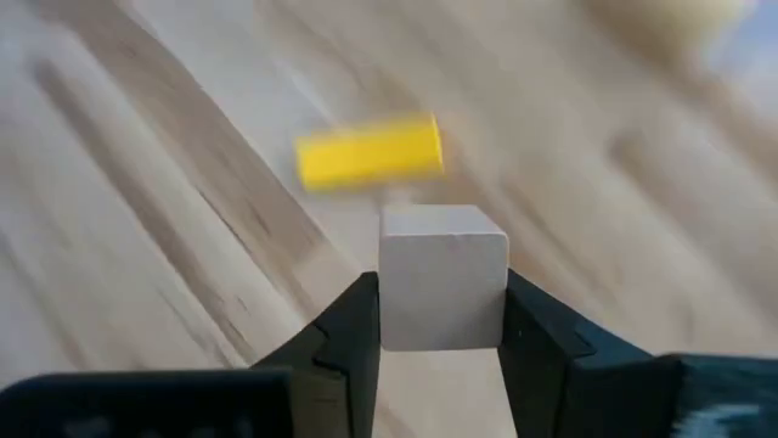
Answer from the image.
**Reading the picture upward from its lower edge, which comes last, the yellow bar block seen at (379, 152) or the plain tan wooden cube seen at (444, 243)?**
The yellow bar block.

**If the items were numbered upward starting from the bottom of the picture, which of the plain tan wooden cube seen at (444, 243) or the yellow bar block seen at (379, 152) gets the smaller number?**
The plain tan wooden cube.

